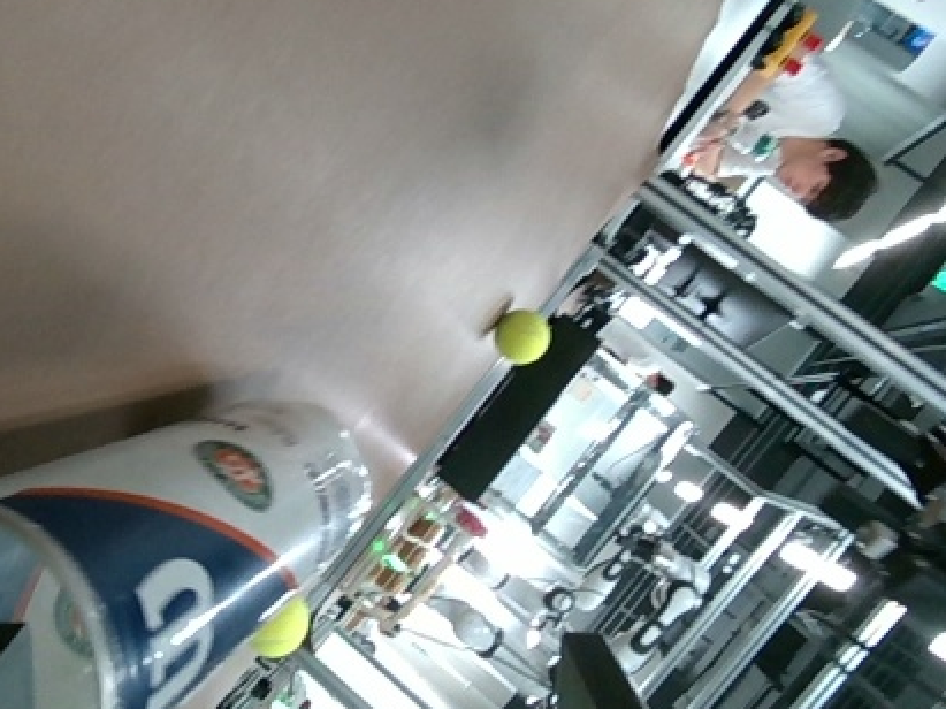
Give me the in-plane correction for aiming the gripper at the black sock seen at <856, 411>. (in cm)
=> no black sock in view
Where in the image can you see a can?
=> <104, 576>
